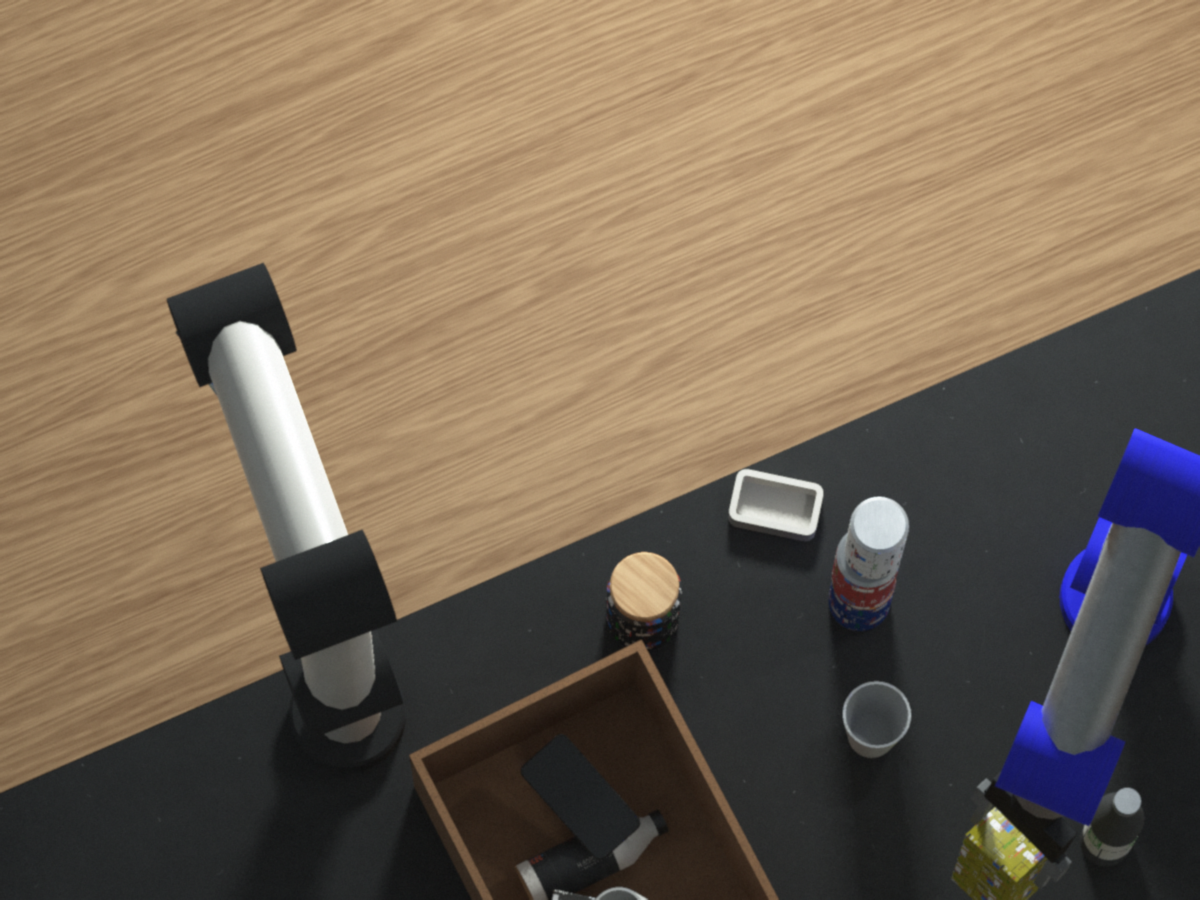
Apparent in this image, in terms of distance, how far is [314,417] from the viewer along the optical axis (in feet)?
21.719

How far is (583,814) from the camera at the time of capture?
5410 mm

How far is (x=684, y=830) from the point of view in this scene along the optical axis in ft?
18.002

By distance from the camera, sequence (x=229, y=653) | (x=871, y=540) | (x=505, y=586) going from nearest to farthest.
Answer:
(x=871, y=540) < (x=505, y=586) < (x=229, y=653)

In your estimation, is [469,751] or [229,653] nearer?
[469,751]

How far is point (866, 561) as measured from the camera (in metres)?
5.279

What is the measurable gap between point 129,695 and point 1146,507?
6.841 feet

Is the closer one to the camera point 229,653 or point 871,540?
point 871,540

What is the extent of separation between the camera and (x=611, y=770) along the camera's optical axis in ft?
18.067

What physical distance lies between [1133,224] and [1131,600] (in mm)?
1891

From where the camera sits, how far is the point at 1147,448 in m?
4.855

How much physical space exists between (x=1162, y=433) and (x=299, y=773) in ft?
3.673

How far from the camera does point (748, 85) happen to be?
6765 mm

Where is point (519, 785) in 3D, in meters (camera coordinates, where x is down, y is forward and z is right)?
(0.397, 5.501, -0.095)

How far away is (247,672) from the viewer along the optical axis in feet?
21.376

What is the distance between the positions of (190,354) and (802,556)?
0.907 metres

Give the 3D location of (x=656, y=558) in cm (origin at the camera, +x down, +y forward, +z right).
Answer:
(12.7, 542.8, 6.6)

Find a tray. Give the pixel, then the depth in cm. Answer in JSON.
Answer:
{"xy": [775, 505], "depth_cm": 559.9}

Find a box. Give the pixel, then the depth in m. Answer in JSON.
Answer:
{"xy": [997, 861], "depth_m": 5.244}
